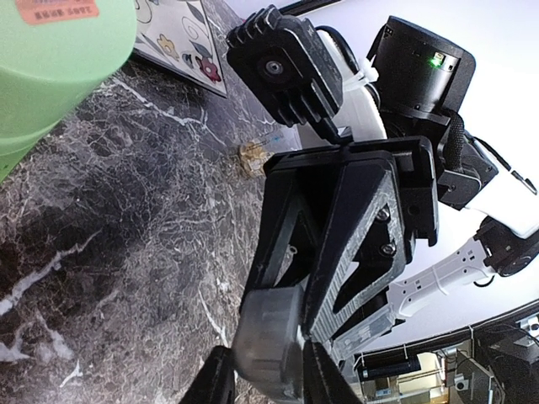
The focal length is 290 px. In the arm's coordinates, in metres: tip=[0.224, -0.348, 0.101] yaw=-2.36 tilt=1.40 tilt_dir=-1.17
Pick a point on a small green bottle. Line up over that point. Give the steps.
Small green bottle: at (62, 45)
Where the gripper would land: (109, 359)
Error right in the picture ≈ -0.101 m
Error up in the picture ≈ 0.014 m
Picture right, in the arm's axes = (cos(yaw), sin(yaw)) = (cos(-2.36), sin(-2.36)) = (-0.710, -0.704)
Picture up, in the arm's axes = (-sin(yaw), cos(yaw)) = (0.704, -0.710)
Move = error right × picture right + error up × picture up = -0.101 × (-0.710, -0.704) + 0.014 × (0.704, -0.710) = (0.082, 0.061) m
Goal = tip + move = (0.224, -0.348) + (0.082, 0.061) = (0.306, -0.287) m
Length of the move = √(0.082² + 0.061²) = 0.102 m
Lined up before the move (within 0.02 m)? 0.102 ≥ 0.02, so no
